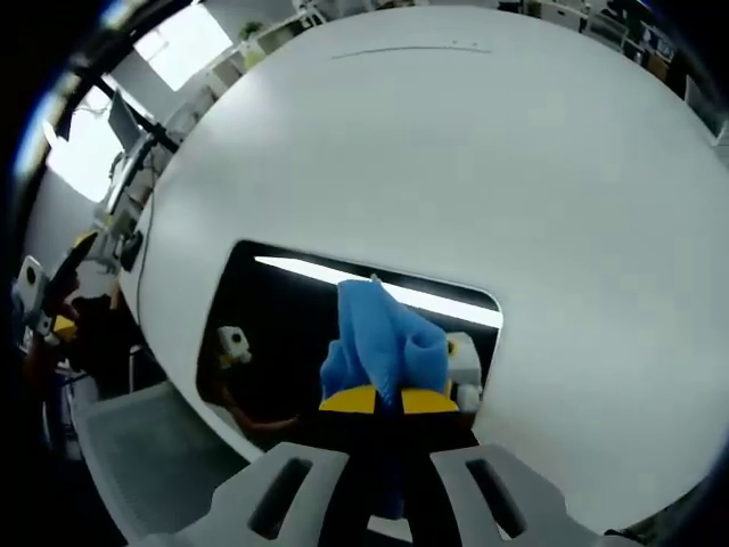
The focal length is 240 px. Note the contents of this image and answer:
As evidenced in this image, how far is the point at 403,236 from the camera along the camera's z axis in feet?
0.525

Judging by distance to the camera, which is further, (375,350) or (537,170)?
(537,170)

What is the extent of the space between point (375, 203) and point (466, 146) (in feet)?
0.311

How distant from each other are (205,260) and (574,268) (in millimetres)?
334

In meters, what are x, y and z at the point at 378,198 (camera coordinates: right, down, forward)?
(0.001, -0.061, 0.175)

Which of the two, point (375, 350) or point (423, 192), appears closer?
point (375, 350)

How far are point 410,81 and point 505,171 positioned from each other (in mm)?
186

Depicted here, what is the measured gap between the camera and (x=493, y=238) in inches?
5.65

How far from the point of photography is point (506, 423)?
0.109 metres

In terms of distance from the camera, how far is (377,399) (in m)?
0.093

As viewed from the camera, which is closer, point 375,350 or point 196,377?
point 375,350

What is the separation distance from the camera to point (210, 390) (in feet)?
0.534

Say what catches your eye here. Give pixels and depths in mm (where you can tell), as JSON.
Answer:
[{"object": "bright blue crumpled cleaning cloth", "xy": [383, 342], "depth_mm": 111}, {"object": "large round table", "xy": [478, 148], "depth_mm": 167}, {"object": "rectangular mirror", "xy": [285, 332]}]

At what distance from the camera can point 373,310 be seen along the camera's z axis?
0.121 meters

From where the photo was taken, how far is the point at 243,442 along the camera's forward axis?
0.145 meters

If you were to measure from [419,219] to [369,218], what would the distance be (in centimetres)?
3.6

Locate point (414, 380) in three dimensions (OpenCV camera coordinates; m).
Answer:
(0.017, 0.046, 0.103)

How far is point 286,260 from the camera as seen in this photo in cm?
17.6
